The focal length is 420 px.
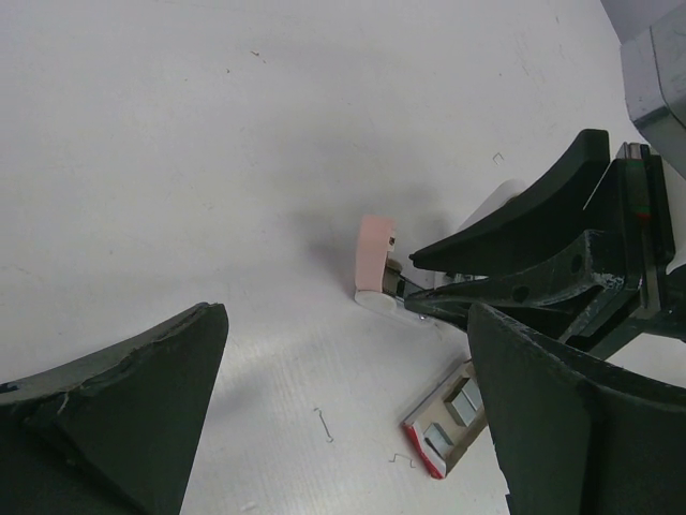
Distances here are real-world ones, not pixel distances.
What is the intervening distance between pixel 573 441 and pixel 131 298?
0.194 meters

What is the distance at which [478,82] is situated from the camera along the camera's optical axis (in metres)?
0.406

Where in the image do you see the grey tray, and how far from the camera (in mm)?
(450, 414), 272 mm

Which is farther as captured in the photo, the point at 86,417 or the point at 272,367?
the point at 272,367

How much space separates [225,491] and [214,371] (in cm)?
9.4

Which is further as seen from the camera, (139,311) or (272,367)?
(272,367)

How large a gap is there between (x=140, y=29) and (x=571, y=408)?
11.36 inches

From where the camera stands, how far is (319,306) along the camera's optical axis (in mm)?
253

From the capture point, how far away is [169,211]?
225mm

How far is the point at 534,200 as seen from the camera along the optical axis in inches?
7.88

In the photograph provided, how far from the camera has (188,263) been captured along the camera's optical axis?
222mm

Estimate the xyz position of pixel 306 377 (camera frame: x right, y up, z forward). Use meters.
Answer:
(-0.021, -0.064, 0.235)

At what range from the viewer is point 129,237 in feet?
0.694

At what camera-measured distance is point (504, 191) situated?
0.268 m

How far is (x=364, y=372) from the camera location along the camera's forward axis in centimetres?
25.4

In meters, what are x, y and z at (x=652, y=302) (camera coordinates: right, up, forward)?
(0.108, -0.014, 0.145)

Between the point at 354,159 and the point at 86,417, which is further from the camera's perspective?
the point at 354,159

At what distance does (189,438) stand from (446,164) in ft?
0.961
